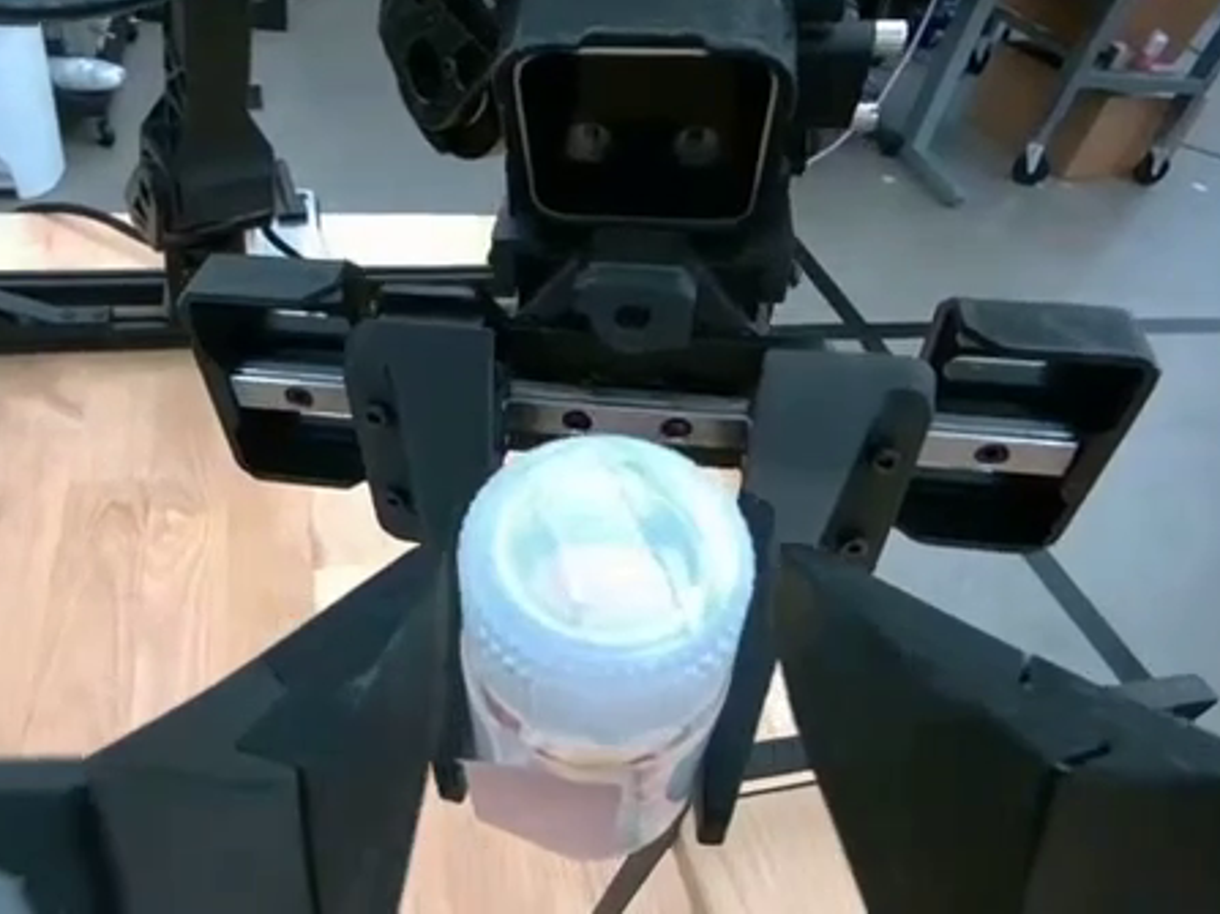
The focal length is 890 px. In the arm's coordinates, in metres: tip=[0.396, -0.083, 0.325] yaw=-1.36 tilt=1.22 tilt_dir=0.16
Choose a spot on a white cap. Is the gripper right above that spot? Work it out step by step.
White cap: pixel (607, 555)
Spot straight below the gripper: (608, 578)
Error right in the image ≈ -0.004 m
Error up in the image ≈ -0.008 m, after correcting for the viewing angle (in raw pixels, the point is above the landing spot)
Image right, in the arm's axes = (cos(yaw), sin(yaw)) = (cos(-1.36), sin(-1.36)) = (0.209, -0.978)
Image up, in the arm's axes = (-sin(yaw), cos(yaw)) = (0.978, 0.209)
Move = error right × image right + error up × image up = -0.004 × (0.209, -0.978) + (-0.008) × (0.978, 0.209) = (-0.009, 0.002) m
Goal = tip + move = (0.396, -0.083) + (-0.009, 0.002) = (0.387, -0.081) m
Distance to move = √((-0.009)² + 0.002²) = 0.009 m
Lined up (within 0.02 m)? 0.009 < 0.02, so yes
